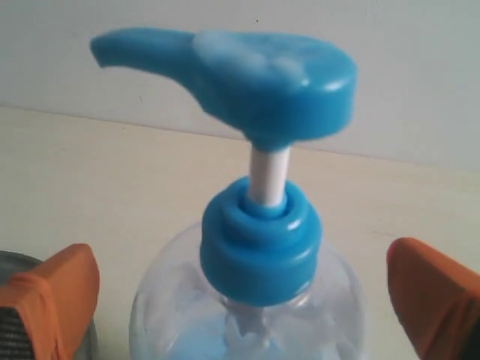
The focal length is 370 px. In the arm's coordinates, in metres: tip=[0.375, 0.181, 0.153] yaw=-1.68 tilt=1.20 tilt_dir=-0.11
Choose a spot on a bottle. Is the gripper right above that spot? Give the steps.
Bottle: pixel (249, 285)
Spot straight below the gripper: (243, 268)
Gap right in the image ≈ 0.001 m
Gap up in the image ≈ -0.015 m
Image right, in the arm's axes = (cos(yaw), sin(yaw)) = (cos(-1.68), sin(-1.68)) = (-0.109, -0.994)
Image up, in the arm's axes = (-sin(yaw), cos(yaw)) = (0.994, -0.109)
Move = gap right · image right + gap up · image up = 0.001 · (-0.109, -0.994) + (-0.015) · (0.994, -0.109) = (-0.015, 0.001) m
New position = tip + move = (0.375, 0.181) + (-0.015, 0.001) = (0.360, 0.182) m
Length of the move = √((-0.015)² + 0.001²) = 0.015 m
Lined up (within 0.02 m)? 0.015 < 0.02, so yes
